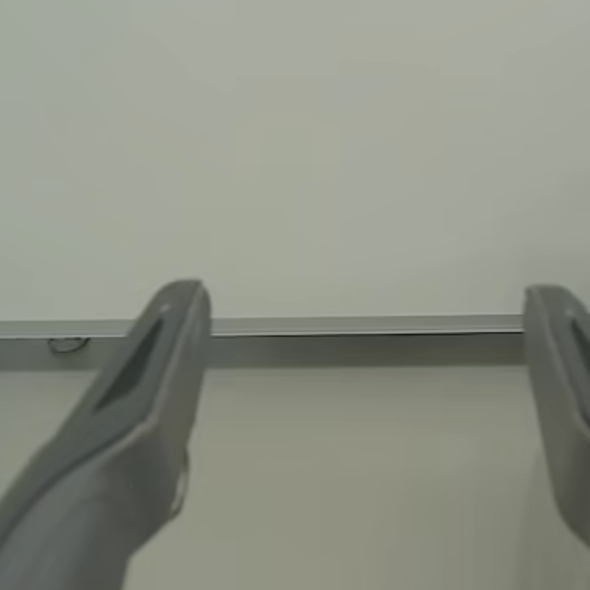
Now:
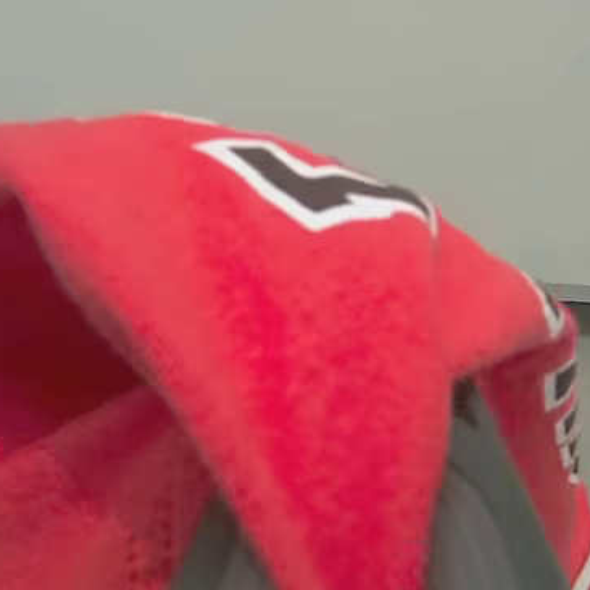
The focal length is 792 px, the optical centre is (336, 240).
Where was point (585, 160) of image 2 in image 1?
[377, 182]
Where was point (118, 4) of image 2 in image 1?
out of view
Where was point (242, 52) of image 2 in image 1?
out of view
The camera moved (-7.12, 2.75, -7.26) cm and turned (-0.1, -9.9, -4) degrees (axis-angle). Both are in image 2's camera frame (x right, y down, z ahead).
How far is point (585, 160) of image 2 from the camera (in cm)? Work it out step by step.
In image 1: (377, 182)
Lens distortion: small
Without the rotation = (377, 182) rotated by (0.1, 9.9, 4) degrees = (521, 187)
Parallax in x = 521 - 585 = -64 px
Pixels from centre = 521 - 336 = 185 px
Depth = (focal length × move right - pixels from centre × move ahead) / parallax = (792 × (-7.12) - 185 × (-7.26)) / (-64) = (-5639.04 - (-1343.1)) / (-64) = -4295.94 / (-64) = 67.1 cm
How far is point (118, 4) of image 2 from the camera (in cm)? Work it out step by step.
In image 1: out of view, so can't triangulate
Estimated depth ≈ 66.9 cm
